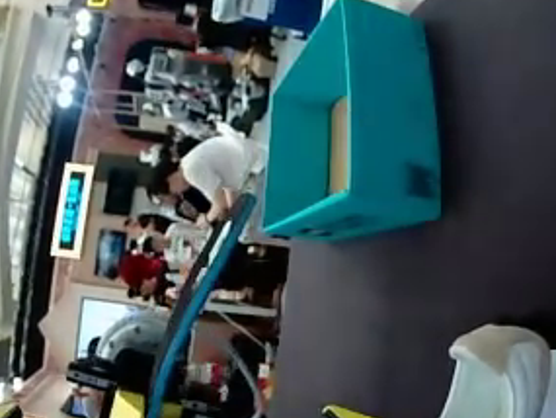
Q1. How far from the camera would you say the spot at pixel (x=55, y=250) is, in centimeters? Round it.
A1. roughly 665 centimeters

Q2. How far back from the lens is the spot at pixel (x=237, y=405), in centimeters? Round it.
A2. roughly 241 centimeters

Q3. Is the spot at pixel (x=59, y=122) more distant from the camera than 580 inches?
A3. nope

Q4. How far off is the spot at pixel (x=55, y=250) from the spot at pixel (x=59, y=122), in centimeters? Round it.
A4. roughly 245 centimeters

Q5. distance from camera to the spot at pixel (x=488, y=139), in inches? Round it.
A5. roughly 17 inches

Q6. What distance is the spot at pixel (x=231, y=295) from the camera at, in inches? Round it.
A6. roughly 114 inches

